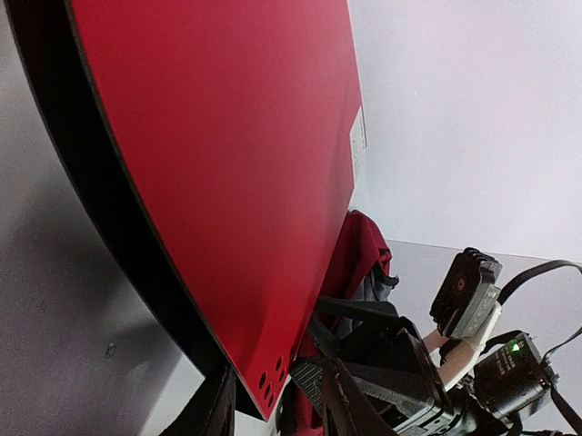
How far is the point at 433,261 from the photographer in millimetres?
827

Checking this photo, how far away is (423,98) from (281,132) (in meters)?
0.427

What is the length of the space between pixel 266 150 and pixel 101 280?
61 millimetres

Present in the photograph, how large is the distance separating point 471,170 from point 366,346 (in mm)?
476

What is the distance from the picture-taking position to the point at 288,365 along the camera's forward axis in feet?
0.491

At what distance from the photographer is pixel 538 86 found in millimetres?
330

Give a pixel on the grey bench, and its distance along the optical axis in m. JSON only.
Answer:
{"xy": [63, 310], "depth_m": 0.055}

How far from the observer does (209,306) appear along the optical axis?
0.242 ft

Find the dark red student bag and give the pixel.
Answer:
[359, 259]

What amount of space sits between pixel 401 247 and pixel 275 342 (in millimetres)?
835

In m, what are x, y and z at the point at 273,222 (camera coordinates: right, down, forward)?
(-0.003, 0.003, 0.107)

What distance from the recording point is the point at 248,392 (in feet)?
0.344

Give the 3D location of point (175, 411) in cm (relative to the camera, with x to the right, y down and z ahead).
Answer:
(-4.1, 7.6, 9.6)

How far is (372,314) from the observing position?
214 millimetres

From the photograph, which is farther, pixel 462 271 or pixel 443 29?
pixel 443 29

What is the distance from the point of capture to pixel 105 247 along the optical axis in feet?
0.222

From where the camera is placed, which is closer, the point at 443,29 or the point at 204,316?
the point at 204,316

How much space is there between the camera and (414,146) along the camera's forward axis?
53.3 centimetres

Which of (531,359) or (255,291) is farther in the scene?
(531,359)

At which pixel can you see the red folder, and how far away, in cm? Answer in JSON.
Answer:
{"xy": [227, 164], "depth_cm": 7.5}
